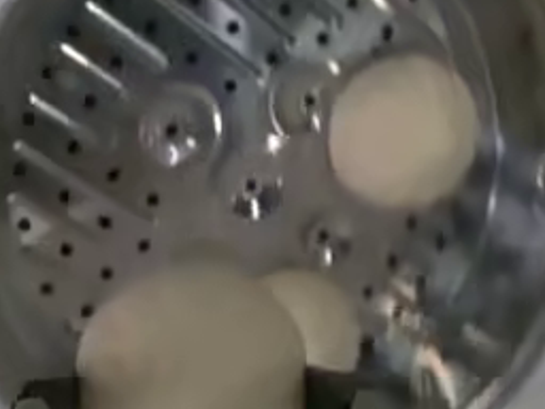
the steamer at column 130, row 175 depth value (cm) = 35.0
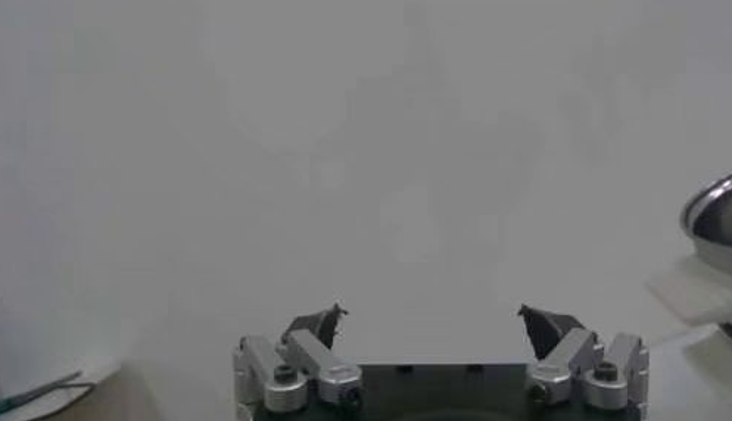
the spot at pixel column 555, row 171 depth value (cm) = 58.6
